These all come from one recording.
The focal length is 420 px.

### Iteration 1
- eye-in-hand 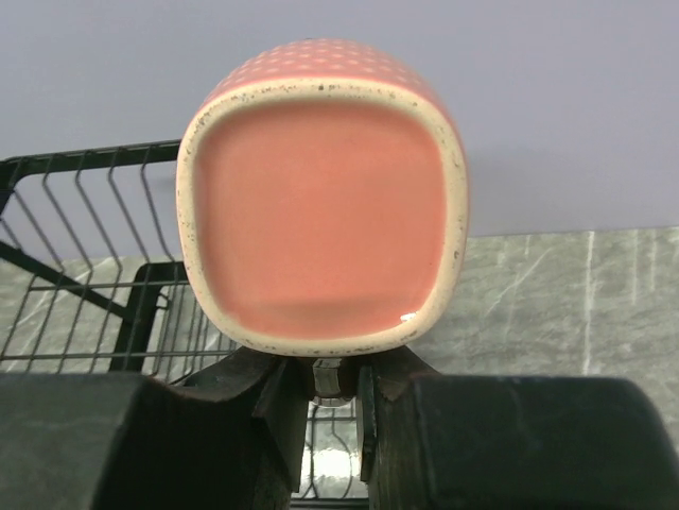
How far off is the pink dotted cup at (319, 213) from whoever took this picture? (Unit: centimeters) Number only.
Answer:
7.8

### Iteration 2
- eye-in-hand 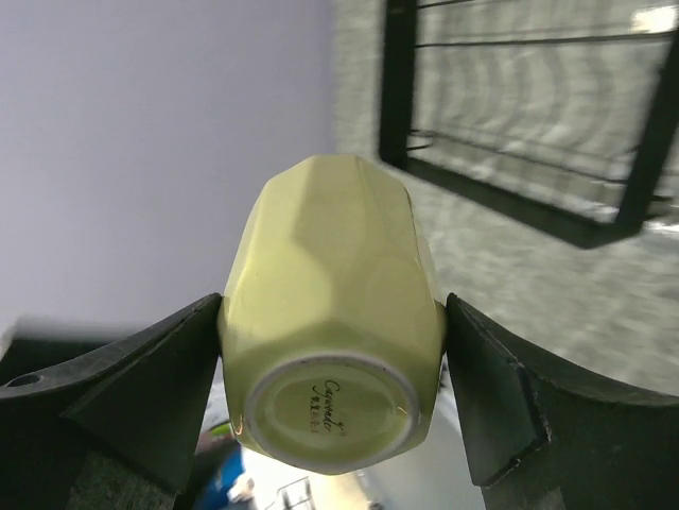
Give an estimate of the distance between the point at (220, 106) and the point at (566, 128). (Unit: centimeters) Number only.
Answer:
53.0
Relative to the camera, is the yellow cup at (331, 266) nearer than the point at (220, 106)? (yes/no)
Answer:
yes

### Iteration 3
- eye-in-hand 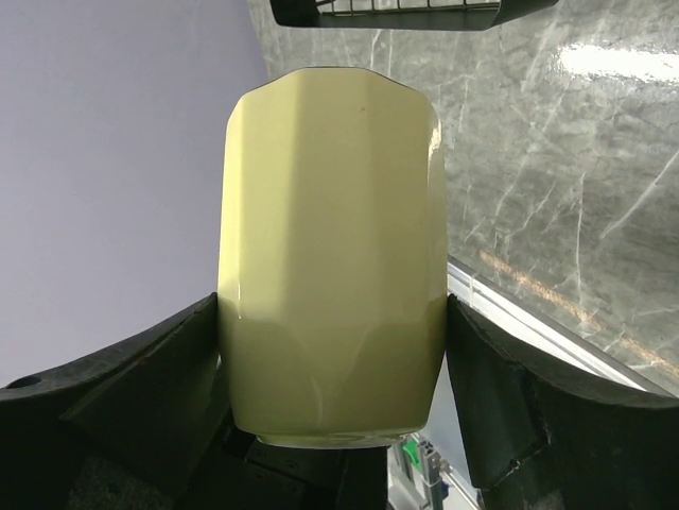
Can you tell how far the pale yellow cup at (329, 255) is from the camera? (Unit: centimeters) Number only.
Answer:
11.8

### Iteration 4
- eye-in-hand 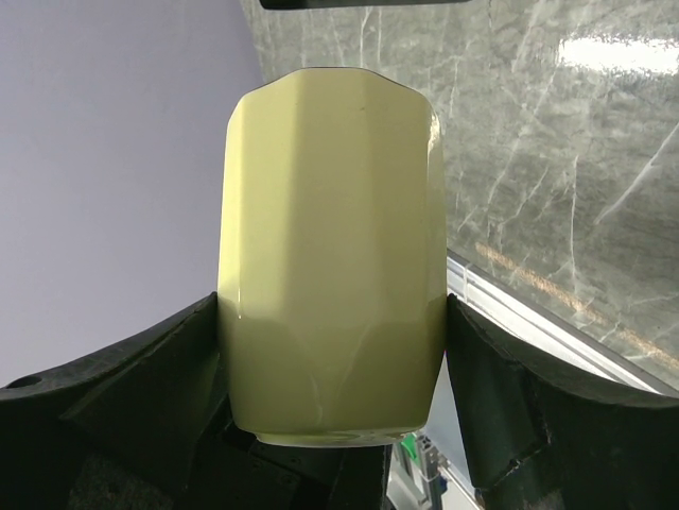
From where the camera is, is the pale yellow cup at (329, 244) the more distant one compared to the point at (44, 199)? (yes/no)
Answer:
no
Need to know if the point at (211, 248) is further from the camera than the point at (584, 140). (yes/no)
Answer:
yes
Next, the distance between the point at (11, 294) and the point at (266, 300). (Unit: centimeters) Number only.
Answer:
76.8

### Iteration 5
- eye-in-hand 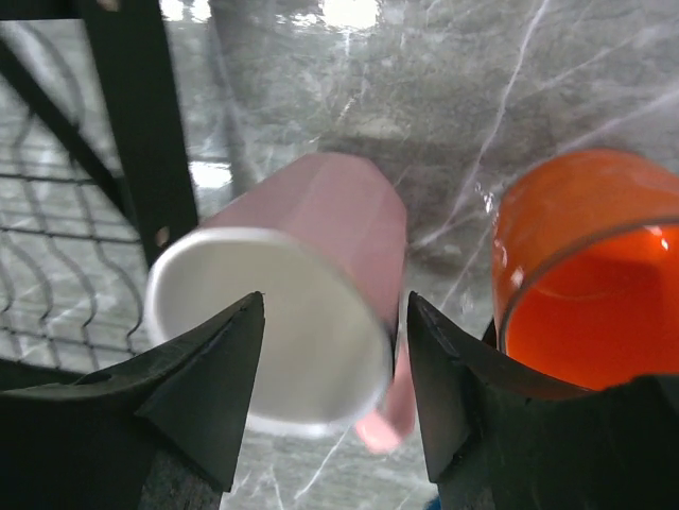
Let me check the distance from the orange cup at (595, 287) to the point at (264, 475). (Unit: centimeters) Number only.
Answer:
32.2
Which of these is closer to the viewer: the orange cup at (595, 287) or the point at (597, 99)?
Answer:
point at (597, 99)
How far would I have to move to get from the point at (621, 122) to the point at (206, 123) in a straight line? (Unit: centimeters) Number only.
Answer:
19.8
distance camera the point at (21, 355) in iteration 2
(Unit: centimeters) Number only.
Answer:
22.2
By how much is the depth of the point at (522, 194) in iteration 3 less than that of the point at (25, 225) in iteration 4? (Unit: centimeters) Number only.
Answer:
30.1
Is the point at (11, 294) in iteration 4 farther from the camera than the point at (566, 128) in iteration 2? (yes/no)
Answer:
yes
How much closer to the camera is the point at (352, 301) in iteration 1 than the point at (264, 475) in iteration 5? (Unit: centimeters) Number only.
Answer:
29.4
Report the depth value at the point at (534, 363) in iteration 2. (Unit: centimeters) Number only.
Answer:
8.5
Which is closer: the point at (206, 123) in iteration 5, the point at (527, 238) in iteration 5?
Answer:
point at (527, 238) in iteration 5
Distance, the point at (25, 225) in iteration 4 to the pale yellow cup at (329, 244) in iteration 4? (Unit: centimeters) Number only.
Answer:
72.4
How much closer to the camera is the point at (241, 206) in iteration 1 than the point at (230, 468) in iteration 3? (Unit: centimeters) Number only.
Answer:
8.1
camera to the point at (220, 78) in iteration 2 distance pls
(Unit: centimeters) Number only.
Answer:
65.5
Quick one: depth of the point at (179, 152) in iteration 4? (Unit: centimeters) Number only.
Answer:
71.1
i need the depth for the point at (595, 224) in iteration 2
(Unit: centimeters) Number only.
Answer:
30.2
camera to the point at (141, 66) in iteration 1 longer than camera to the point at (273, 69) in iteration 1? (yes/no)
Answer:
yes
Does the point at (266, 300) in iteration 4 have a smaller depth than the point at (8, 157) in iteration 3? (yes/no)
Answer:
yes
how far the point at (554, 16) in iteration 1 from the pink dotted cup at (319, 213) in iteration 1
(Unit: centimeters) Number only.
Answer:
26.3
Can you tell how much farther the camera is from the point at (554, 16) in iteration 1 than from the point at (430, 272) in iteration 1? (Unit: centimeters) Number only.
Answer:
17.4
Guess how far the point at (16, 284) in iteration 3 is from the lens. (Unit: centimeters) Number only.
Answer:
66.5
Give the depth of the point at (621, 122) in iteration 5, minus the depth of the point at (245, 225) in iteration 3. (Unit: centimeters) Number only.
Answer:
5.3
